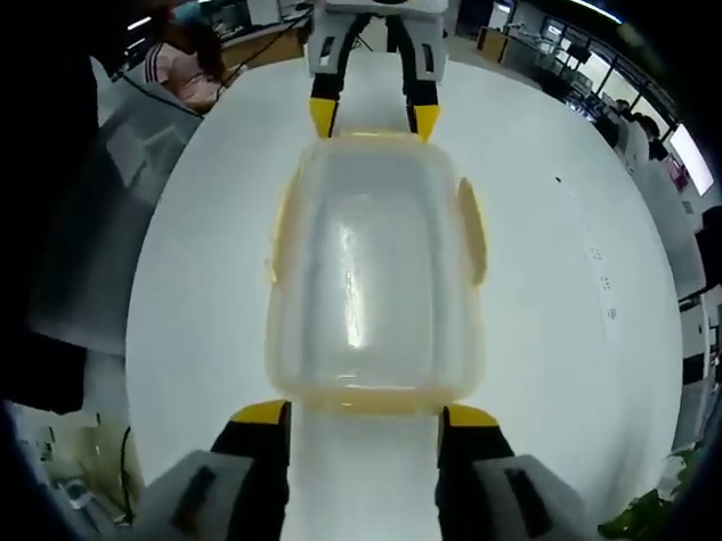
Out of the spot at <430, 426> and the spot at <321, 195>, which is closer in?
the spot at <430, 426>
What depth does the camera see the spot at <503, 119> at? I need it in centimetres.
31.0 cm
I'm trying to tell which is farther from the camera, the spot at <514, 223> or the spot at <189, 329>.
the spot at <514, 223>
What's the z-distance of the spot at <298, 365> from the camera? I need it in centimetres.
16.5 cm
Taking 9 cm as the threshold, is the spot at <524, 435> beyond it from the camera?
yes
